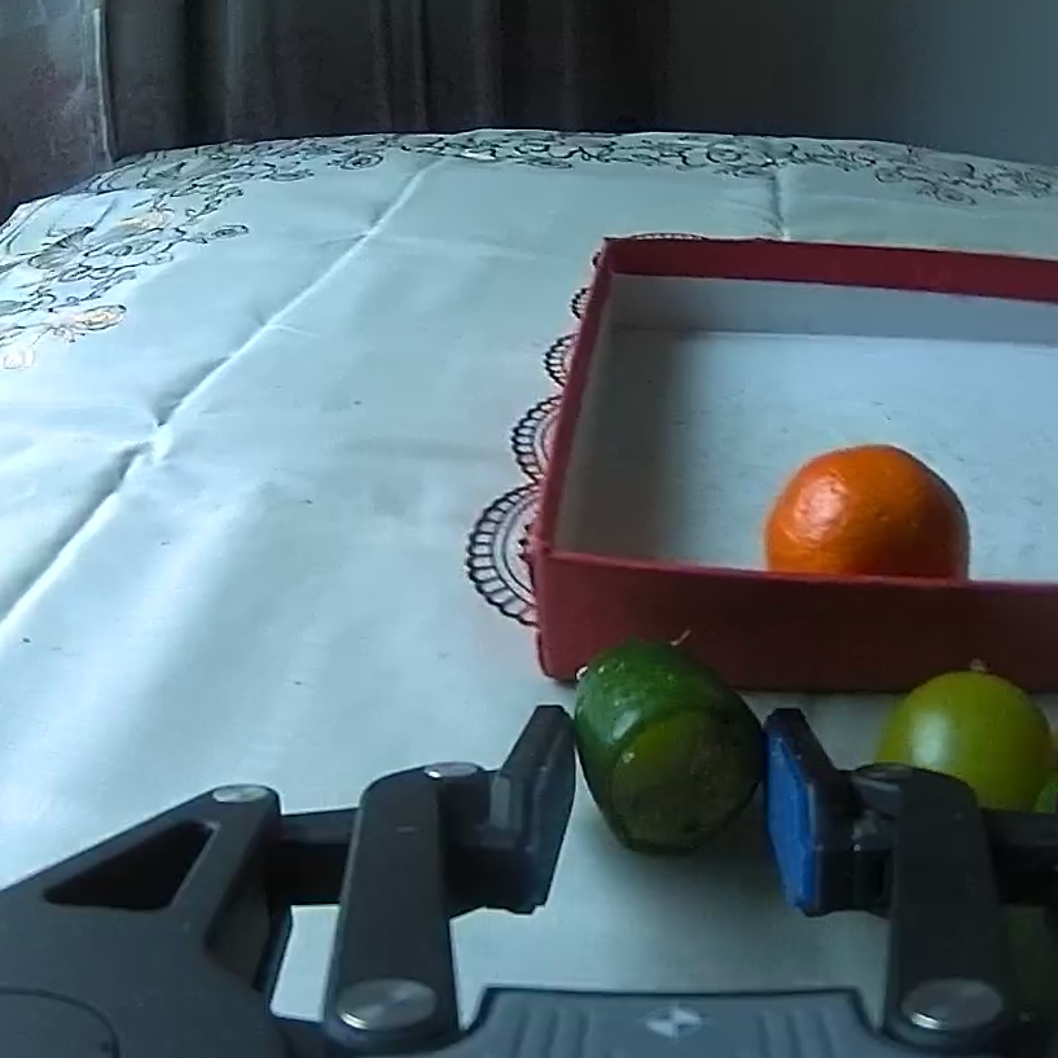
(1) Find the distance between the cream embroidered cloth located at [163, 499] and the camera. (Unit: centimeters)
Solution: About 25.5 centimeters.
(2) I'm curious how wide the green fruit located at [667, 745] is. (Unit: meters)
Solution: I'd estimate 0.027 meters.
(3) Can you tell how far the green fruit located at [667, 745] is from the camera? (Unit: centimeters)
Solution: Maybe 14.2 centimeters.
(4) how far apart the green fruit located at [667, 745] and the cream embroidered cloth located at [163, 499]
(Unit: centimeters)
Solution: The distance is about 19.0 centimeters.
